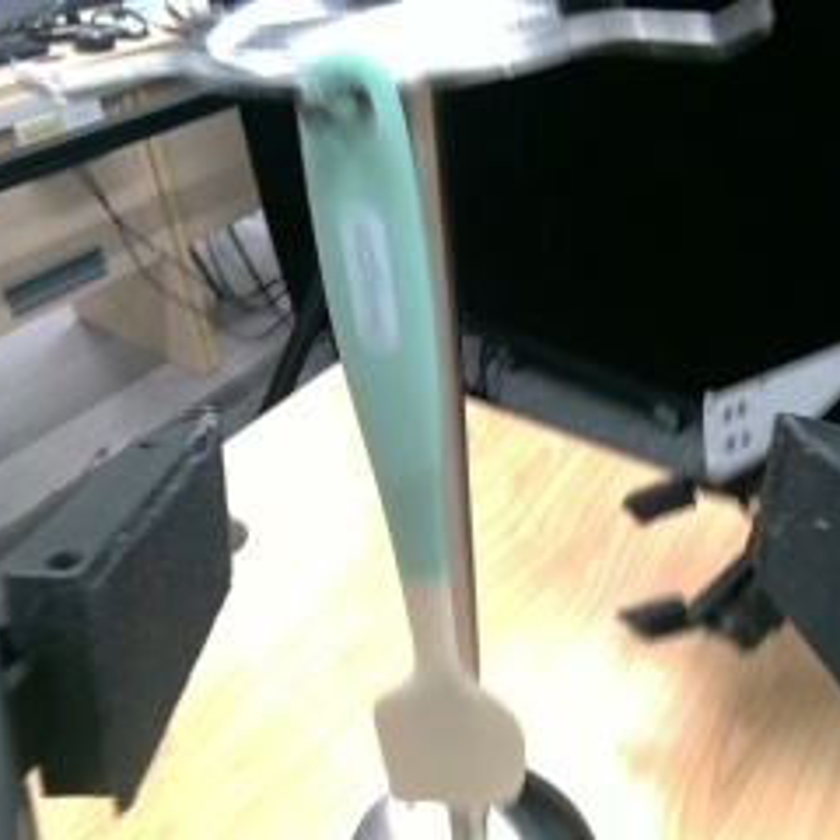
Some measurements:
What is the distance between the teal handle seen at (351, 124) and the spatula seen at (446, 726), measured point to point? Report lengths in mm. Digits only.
143
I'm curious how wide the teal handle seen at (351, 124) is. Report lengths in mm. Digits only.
16
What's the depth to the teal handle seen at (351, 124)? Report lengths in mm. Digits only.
107
